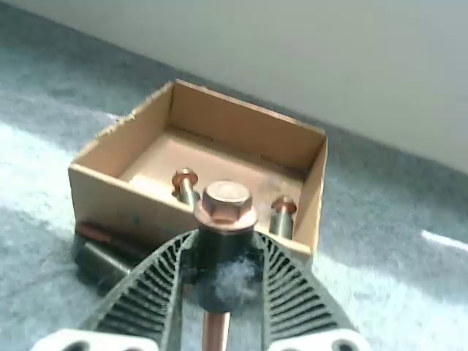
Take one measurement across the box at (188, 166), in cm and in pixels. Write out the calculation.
Physical size ≈ 17.1 cm
Edge pixels: (78, 155), (323, 180)
Size in the image = √((323 − 78)² + (180 − 155)²) = 246 px
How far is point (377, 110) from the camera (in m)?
0.406
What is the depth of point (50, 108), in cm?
31.5
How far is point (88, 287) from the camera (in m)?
0.192
